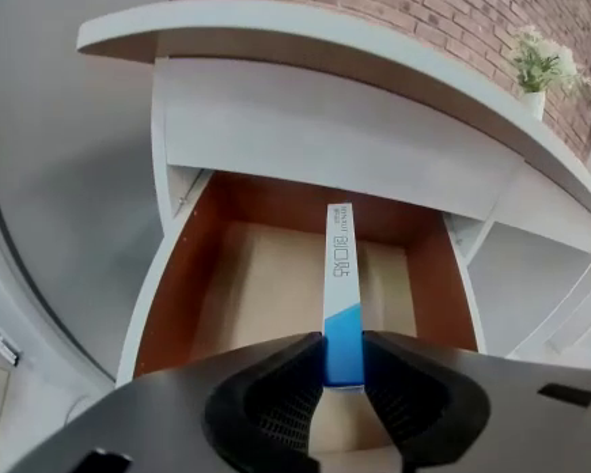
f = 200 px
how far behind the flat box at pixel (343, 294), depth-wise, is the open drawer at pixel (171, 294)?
About 56 millimetres further away.
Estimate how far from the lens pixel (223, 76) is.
The depth is 110 millimetres.
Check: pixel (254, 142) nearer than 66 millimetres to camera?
No.
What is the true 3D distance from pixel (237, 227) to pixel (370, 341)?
Somewhere around 233 millimetres.
